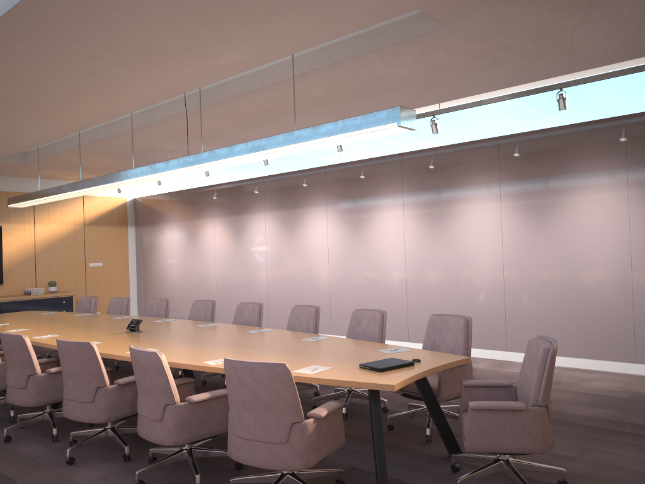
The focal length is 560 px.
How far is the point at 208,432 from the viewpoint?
382cm

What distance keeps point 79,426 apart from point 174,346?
49.4 inches

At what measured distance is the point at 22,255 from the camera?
11.7 m

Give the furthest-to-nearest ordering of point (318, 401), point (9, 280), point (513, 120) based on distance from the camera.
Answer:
point (9, 280) → point (513, 120) → point (318, 401)

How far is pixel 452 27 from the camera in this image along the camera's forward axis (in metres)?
3.89

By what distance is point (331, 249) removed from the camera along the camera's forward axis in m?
9.58

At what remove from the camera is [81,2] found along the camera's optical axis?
3313 millimetres

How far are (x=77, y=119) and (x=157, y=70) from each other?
199 cm

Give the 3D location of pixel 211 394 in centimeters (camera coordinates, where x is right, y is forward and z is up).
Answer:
(-76, 382, -104)

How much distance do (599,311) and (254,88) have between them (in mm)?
4857

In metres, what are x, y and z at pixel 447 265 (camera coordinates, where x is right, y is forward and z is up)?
(1.82, 8.12, -0.34)

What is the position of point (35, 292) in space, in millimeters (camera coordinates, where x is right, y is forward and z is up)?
(-5842, 11374, -1032)

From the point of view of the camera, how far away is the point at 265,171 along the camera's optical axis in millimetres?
11112

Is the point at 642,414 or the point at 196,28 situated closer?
the point at 196,28

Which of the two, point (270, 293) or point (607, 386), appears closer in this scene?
point (607, 386)

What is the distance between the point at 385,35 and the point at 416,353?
2.44 meters

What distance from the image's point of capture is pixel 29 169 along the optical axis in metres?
9.21

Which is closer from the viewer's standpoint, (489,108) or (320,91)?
(320,91)

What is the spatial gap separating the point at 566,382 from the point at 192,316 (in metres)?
4.80

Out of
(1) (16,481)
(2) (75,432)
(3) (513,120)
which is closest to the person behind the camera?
(1) (16,481)

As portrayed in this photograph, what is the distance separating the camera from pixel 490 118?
26.3ft

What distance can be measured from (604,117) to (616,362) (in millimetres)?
3016

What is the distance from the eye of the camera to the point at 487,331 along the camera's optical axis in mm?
7732
